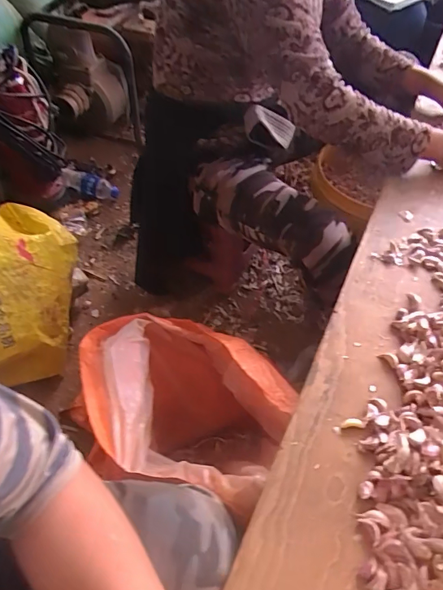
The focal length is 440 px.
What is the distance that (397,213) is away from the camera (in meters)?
0.729

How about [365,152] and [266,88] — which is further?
[266,88]

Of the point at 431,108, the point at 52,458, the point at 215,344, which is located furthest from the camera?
the point at 431,108

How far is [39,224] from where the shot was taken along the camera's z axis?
1.005m

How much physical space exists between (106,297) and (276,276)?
0.476 metres

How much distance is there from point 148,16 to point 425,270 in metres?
1.400

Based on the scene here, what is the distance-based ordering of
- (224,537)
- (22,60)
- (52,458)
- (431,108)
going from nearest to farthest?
1. (52,458)
2. (224,537)
3. (431,108)
4. (22,60)

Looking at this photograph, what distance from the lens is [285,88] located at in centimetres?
73.8

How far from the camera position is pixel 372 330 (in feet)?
1.905

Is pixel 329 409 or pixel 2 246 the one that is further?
pixel 2 246

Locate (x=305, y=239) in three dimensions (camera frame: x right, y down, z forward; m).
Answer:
(0.143, -0.095, 0.749)

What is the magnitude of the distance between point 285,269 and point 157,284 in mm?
372

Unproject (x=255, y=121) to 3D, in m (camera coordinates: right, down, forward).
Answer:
(0.067, -0.348, 0.881)

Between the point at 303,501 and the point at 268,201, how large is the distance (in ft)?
1.675

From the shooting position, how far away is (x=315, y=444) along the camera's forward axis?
47.9 centimetres

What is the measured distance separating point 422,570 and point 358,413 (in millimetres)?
158

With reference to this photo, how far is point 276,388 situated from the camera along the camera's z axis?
2.002 feet

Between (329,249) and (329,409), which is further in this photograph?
(329,249)

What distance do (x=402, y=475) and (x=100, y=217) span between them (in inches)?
47.17

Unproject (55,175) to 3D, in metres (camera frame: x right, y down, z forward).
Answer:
(-0.502, -0.362, 1.319)

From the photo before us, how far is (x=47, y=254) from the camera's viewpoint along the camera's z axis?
943 mm

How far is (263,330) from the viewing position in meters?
1.113

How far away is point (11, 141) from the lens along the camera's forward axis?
1.125m
